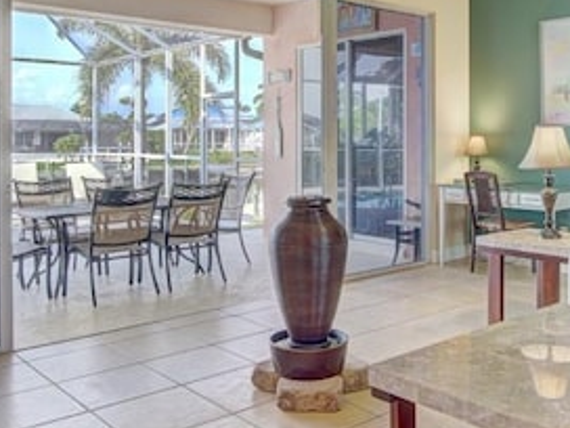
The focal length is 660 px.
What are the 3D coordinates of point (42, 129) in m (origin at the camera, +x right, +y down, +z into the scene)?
(-2.97, -1.08, 8.36)

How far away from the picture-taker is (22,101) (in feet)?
26.7

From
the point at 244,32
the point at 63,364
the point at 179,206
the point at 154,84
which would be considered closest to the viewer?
the point at 63,364

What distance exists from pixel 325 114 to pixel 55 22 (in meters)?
4.52

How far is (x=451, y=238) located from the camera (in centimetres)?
621

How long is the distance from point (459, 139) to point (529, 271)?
1.39m

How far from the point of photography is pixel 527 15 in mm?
5656

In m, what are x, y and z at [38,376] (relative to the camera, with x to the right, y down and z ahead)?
(-1.21, 0.79, 3.50)

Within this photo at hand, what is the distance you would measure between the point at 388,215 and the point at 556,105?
1841 mm

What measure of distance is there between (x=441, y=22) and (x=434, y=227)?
1.91 m

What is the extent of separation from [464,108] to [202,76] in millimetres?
3857

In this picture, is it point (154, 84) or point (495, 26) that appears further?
point (154, 84)

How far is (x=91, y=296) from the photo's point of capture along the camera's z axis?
5.12m

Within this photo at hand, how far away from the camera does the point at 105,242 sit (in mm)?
5052

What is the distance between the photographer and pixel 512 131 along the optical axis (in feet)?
19.4

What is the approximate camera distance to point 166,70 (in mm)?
8952

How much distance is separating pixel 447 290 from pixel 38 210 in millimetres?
3254

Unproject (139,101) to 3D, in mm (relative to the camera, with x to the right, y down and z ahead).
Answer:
(-1971, -1564, 9102)

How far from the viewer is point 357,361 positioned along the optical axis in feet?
11.1

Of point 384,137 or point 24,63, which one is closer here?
point 384,137

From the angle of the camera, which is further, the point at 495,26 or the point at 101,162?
the point at 101,162

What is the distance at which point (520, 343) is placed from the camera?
7.90 feet

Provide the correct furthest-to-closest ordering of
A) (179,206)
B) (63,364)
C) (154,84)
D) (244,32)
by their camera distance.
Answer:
(154,84)
(244,32)
(179,206)
(63,364)
